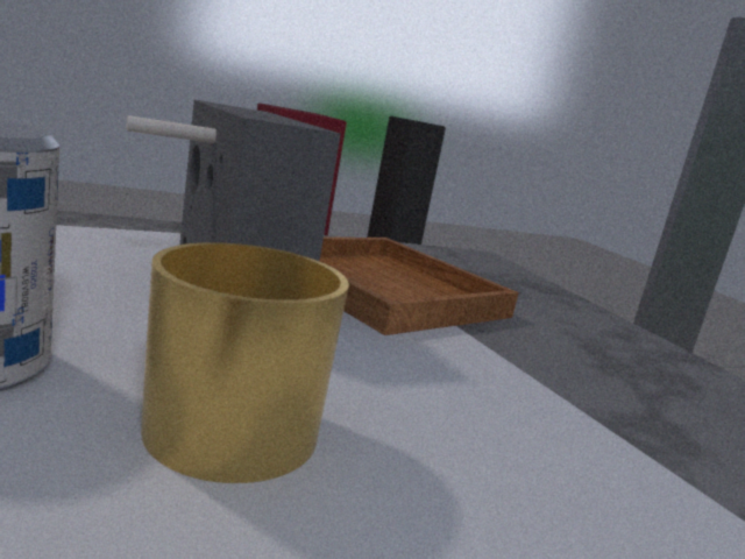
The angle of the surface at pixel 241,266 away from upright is 1 degree.
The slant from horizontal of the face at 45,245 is 90 degrees.
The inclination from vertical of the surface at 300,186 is 0 degrees.
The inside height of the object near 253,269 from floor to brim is 2.7 inches.
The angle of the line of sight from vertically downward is 75 degrees.
